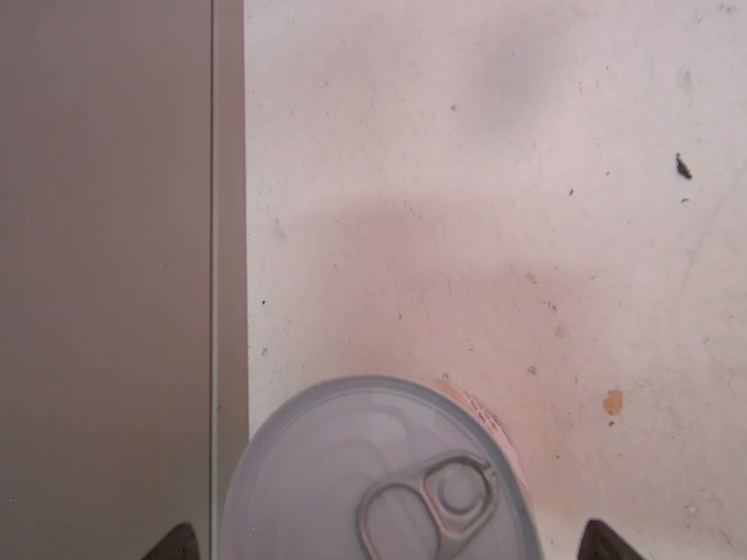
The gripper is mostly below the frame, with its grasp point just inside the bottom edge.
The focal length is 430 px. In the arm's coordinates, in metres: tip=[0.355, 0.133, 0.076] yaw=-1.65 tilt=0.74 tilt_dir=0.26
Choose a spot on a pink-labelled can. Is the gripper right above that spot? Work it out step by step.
Pink-labelled can: at (381, 530)
Spot straight below the gripper: (382, 541)
Error right in the picture: about 0.000 m
Error up in the picture: about 0.002 m
Picture right, in the arm's axes = (cos(yaw), sin(yaw)) = (cos(-1.65), sin(-1.65)) = (-0.079, -0.997)
Picture up, in the arm's axes = (-sin(yaw), cos(yaw)) = (0.997, -0.079)
Move = error right * picture right + error up * picture up = 0.000 * (-0.079, -0.997) + 0.002 * (0.997, -0.079) = (0.002, 0.000) m
Target = tip + move = (0.355, 0.133) + (0.002, 0.000) = (0.357, 0.133) m
Distance to move = sqrt(0.002^2 + 0.000^2) = 0.002 m
Lined up (within 0.02 m)? 0.002 < 0.02, so yes
